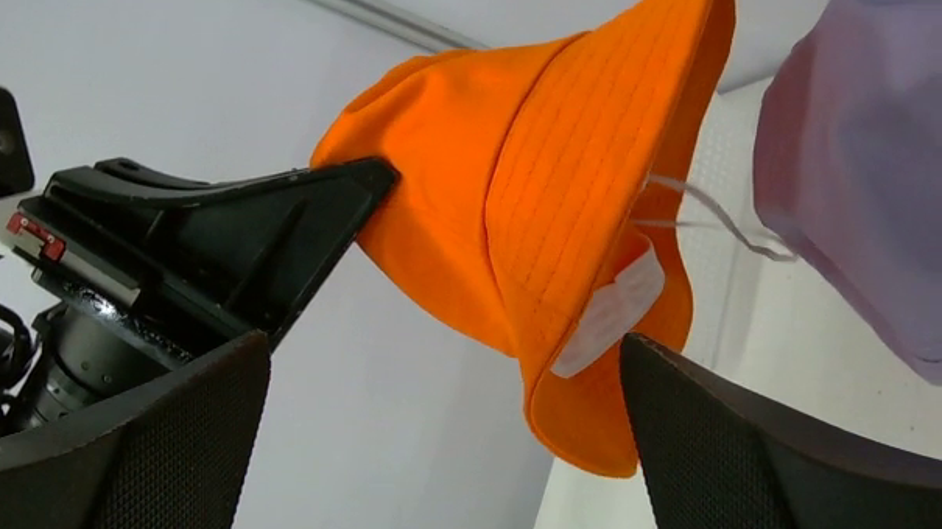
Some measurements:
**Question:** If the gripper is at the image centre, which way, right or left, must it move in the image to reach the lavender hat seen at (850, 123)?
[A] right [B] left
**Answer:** [A] right

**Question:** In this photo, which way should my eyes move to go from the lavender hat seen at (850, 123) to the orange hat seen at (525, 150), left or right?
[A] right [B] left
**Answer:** [B] left

